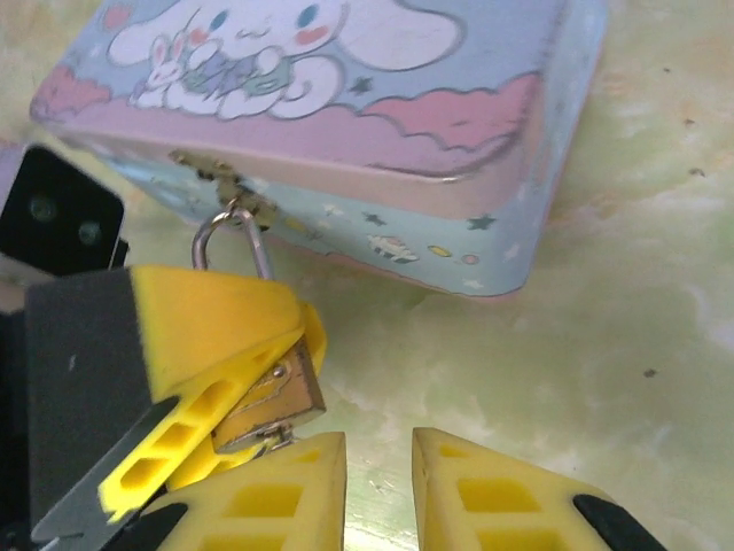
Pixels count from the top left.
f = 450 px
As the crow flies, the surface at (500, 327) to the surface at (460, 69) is 10.9 centimeters.
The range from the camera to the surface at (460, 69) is 9.2 centimeters.
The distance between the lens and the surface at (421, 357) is 18.6 centimeters.
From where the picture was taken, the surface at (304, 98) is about 10.8 centimeters away.
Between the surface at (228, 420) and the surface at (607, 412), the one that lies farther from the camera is the surface at (607, 412).
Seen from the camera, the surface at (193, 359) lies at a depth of 9.5 centimeters.
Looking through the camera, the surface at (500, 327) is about 17.4 centimeters away.
